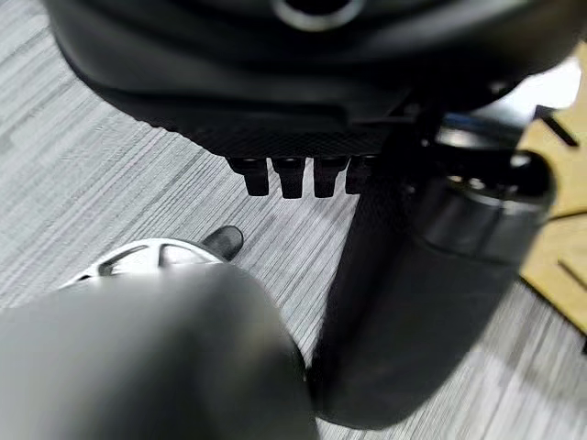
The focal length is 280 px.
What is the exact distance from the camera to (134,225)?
56.6 centimetres

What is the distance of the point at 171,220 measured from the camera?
1.905 feet

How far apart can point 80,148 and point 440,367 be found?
2.422 ft

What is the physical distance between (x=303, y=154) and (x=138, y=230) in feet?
1.943

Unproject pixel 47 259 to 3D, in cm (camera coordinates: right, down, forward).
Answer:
(-49.8, 5.1, 52.6)

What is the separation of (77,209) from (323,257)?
510 mm

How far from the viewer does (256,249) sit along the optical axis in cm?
60.5

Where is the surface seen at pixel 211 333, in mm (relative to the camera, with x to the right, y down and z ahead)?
(-26, 27, 75)

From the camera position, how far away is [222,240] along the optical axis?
1.914 ft

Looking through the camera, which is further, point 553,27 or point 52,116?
point 52,116

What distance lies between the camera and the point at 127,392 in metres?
0.060

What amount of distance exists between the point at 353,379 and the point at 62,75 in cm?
83.1

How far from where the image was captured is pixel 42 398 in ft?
0.201

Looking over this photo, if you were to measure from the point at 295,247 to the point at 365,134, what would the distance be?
56.4cm

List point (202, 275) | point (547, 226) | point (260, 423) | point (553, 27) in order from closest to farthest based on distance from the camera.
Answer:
point (553, 27)
point (260, 423)
point (202, 275)
point (547, 226)

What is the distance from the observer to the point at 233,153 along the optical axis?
0.082m

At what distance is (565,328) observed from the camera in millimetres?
778

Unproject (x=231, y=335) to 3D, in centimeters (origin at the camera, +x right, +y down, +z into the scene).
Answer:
(-2.1, 2.8, 7.6)

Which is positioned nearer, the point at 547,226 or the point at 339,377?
the point at 339,377

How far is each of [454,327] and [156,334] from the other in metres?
0.071

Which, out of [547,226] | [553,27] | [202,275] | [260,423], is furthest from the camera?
[547,226]

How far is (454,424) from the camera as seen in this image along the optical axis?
2.131ft

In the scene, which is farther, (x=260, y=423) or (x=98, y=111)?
(x=98, y=111)
